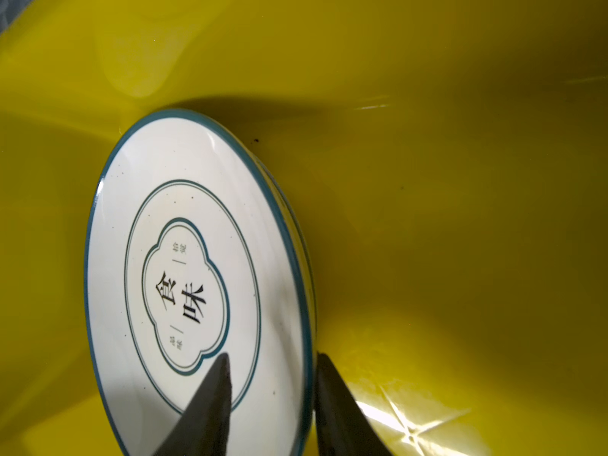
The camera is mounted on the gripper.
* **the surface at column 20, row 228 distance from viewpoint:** 0.15 m
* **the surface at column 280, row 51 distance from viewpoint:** 0.08 m
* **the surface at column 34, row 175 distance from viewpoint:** 0.16 m
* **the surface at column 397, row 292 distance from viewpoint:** 0.12 m
